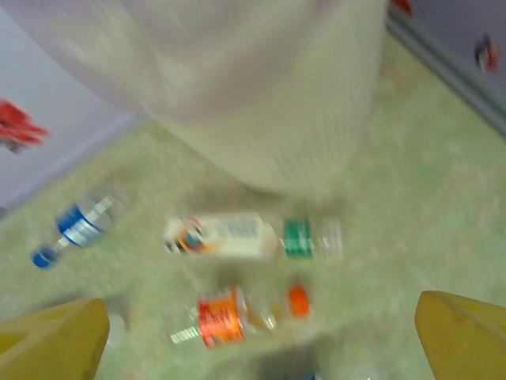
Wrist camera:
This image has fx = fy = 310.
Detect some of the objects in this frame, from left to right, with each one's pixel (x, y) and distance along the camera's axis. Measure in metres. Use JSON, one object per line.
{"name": "bottle with blue cap", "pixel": [92, 216], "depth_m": 0.425}
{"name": "bottle with orange cap", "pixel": [228, 316], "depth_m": 0.309}
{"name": "white bottle", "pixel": [249, 234], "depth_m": 0.325}

